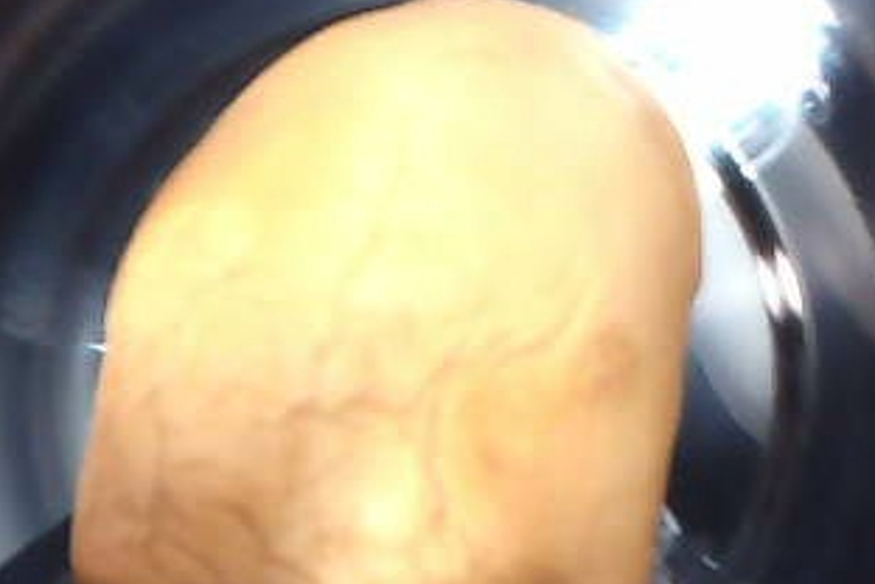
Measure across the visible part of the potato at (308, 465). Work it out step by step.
Real span ≈ 5.0 cm
Edges: (92, 431), (657, 520)
Span in the image = √((657 − 92)² + (520 − 431)²) = 572 px
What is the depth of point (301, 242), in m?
0.104
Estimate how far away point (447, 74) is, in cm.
11.5
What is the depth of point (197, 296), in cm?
10.5
